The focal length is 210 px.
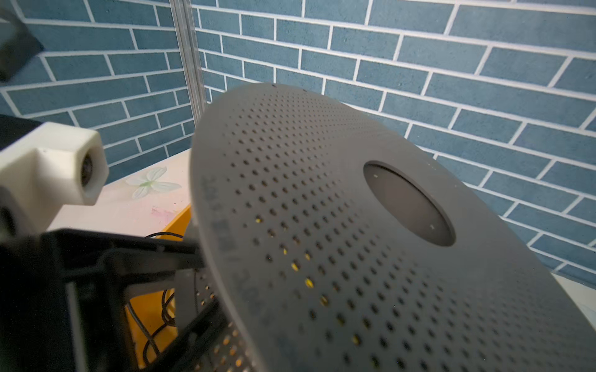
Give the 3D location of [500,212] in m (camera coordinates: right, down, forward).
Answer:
(0.377, 0.032, 0.401)

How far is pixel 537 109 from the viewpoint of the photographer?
313mm

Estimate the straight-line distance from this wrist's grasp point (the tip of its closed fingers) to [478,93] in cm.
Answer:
42.3

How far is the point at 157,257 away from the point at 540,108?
1.615 feet

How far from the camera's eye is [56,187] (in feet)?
0.316

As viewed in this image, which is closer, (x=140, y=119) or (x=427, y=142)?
(x=427, y=142)

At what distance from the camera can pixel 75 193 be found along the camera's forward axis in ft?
0.337

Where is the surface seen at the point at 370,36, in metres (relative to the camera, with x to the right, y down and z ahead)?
(0.118, -0.260, 0.367)

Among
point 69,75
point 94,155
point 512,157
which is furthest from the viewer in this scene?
point 69,75

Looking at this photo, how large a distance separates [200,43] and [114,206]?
1.379ft

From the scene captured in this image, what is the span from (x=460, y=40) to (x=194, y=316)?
452 mm

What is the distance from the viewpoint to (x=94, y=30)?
39.2 centimetres

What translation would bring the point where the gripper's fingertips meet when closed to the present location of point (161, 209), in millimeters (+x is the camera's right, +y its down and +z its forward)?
(-269, -23, 306)

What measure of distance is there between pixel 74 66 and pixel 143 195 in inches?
9.62

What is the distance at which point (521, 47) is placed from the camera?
29.3 centimetres

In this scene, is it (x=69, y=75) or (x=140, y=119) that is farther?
(x=140, y=119)

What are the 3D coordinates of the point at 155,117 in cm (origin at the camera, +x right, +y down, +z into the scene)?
(-37.9, -18.4, 53.8)

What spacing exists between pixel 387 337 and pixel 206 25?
2.186ft

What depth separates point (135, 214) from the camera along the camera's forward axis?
383 millimetres

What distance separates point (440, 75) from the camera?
1.142 ft

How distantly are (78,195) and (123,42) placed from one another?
51.4 centimetres

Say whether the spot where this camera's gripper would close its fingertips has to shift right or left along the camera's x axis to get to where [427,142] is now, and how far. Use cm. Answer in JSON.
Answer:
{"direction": "right", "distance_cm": 24.0}

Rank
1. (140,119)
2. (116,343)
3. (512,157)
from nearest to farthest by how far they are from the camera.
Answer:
(116,343)
(512,157)
(140,119)

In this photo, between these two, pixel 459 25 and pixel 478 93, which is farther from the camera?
pixel 478 93

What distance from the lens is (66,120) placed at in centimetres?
39.7

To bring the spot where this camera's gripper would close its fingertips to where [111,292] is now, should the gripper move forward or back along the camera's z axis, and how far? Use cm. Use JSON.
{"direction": "back", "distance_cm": 2.6}

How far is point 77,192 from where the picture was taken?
103 mm
